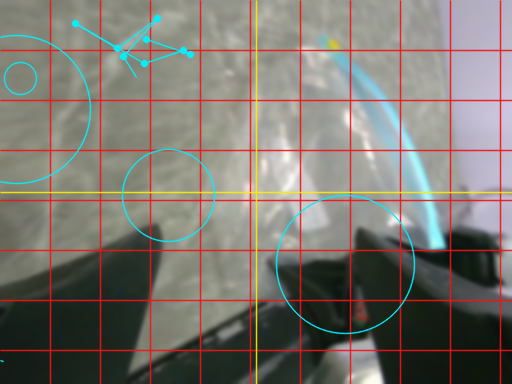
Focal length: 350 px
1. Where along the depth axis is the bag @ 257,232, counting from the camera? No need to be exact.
39 centimeters
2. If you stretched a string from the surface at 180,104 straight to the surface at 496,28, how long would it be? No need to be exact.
68 centimeters
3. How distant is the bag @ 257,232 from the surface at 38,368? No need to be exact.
32 centimeters
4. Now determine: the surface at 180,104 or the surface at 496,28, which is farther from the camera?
the surface at 496,28
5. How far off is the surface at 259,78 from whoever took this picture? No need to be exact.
40 centimeters
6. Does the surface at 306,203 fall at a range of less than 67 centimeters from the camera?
yes
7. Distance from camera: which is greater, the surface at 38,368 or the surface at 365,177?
the surface at 365,177
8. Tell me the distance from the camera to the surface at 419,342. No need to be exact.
8 centimeters
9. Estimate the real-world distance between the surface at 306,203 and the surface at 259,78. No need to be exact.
16 centimeters
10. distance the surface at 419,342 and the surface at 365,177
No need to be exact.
46 centimeters
